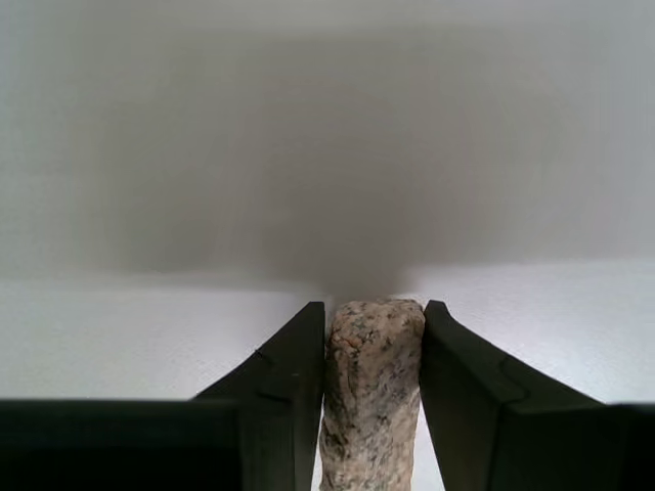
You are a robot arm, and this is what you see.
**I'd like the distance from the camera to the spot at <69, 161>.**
0.108 m

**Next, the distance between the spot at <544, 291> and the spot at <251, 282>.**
0.088 m

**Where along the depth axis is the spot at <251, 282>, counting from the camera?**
0.117 m

